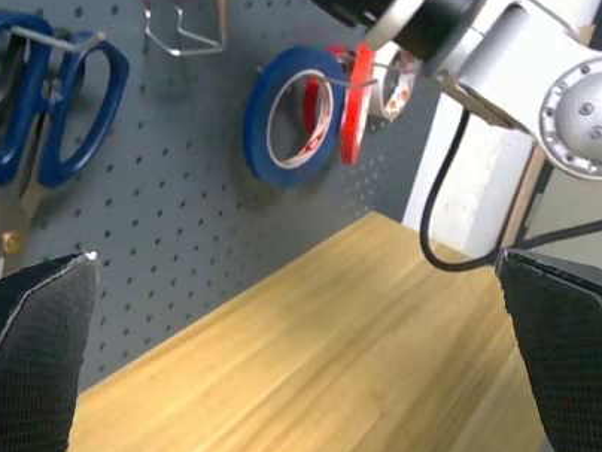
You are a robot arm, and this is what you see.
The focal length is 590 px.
**Question:** Does the gap between the lens and the bare hook at 179,32 exceed 0.5 m? True or false?
**Answer:** false

**Question:** The bare hook at 179,32 to the point at 367,393, how far (m)?
**Answer:** roughly 0.319 m

**Question:** Is the blue tape at 291,112 less than 0.2 m away from where the picture was taken? True or false?
**Answer:** false

**Question:** In this image, which is closer: the point at 367,393 or the point at 130,249?
**Answer:** the point at 130,249

